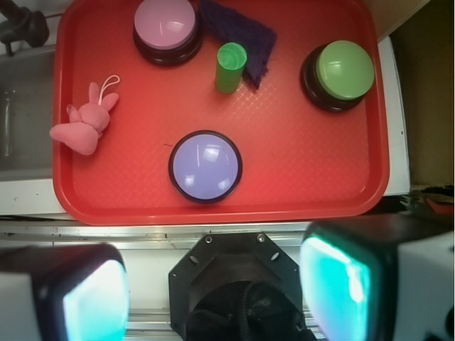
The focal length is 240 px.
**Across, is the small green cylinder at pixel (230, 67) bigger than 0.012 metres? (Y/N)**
Y

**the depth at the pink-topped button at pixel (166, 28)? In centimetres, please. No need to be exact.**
About 26 centimetres

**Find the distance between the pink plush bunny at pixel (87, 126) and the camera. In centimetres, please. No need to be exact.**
About 26 centimetres

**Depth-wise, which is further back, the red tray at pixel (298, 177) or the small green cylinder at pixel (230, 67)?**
The red tray

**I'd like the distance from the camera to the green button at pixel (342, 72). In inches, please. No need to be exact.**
About 10 inches

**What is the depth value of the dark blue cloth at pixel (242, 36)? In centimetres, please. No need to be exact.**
About 28 centimetres

